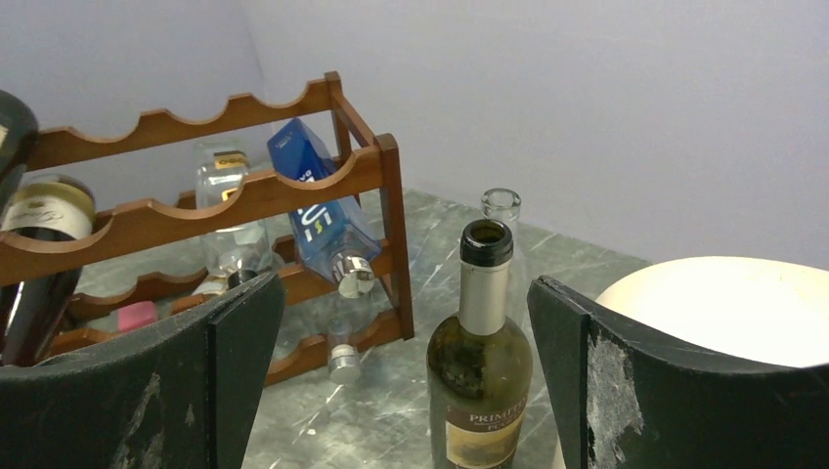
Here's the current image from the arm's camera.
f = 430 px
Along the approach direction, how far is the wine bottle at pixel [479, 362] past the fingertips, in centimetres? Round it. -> 3 centimetres.
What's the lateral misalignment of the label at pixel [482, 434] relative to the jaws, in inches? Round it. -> Right 2 inches.
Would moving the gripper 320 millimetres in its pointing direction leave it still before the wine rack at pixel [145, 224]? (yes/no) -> No.
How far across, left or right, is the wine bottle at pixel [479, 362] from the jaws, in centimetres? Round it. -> Right 4 centimetres.
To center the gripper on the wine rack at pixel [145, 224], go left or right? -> Left.
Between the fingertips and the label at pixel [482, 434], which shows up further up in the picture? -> The fingertips.
